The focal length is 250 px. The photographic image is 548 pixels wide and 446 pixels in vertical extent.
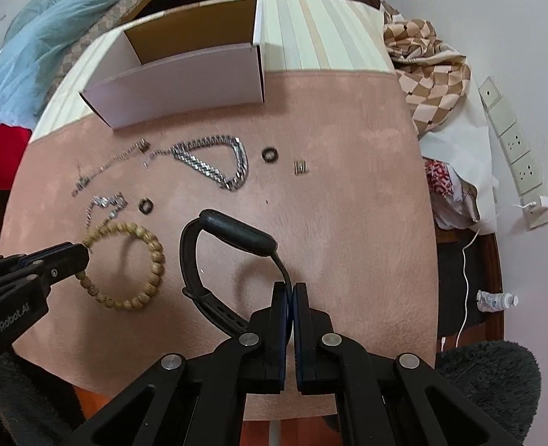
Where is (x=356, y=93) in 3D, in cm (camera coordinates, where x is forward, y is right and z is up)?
(22.4, 8.4, 13.5)

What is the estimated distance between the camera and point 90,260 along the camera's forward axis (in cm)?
18.9

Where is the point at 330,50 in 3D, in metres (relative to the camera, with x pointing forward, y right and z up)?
(0.248, 0.067, 0.213)

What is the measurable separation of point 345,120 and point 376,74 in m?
0.09

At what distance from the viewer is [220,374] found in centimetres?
6.1

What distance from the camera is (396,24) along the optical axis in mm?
502

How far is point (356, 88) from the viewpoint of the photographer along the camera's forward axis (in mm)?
226

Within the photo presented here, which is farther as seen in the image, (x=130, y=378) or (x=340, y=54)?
(x=340, y=54)

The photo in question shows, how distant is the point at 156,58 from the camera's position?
0.835 ft

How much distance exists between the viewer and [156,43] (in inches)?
9.12

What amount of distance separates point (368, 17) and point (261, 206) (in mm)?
369

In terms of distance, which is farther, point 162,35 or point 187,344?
point 162,35

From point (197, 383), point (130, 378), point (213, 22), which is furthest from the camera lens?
point (213, 22)

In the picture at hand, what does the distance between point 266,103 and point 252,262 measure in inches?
5.97

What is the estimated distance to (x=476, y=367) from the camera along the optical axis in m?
0.14

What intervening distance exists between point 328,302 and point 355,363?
0.356ft

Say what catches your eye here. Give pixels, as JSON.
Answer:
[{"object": "black band", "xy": [226, 234]}]

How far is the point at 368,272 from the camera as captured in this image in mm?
174
